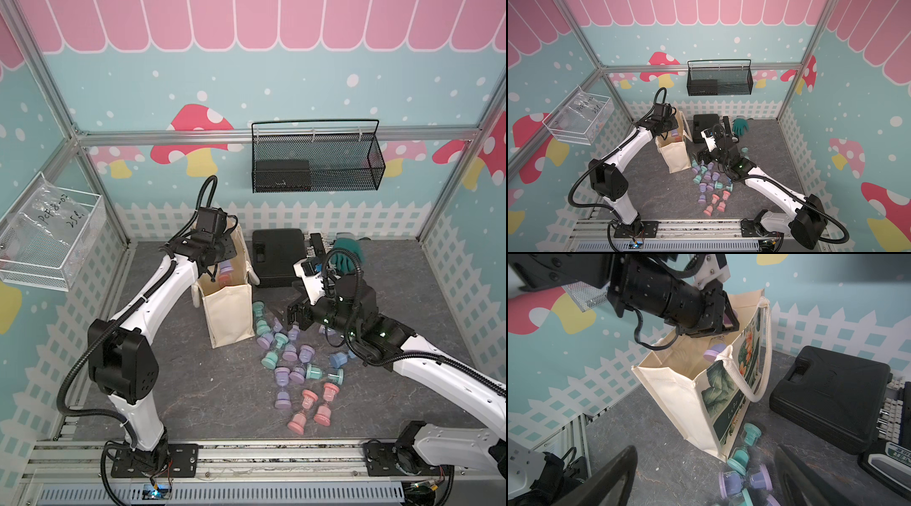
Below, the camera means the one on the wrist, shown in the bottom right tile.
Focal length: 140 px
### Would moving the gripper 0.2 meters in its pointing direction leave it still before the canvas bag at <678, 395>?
Nope.

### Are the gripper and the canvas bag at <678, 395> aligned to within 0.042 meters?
Nope.

